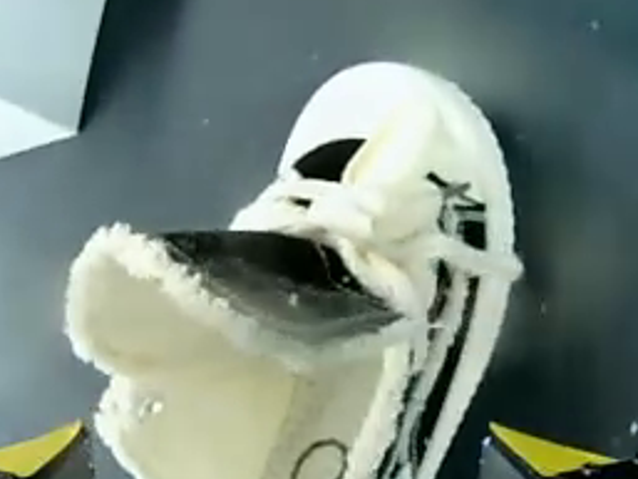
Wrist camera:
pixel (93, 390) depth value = 0.283 m.
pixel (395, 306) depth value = 0.140 m.
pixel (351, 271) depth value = 0.144 m.
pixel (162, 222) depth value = 0.286 m.
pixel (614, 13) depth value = 0.212 m.
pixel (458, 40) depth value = 0.241 m.
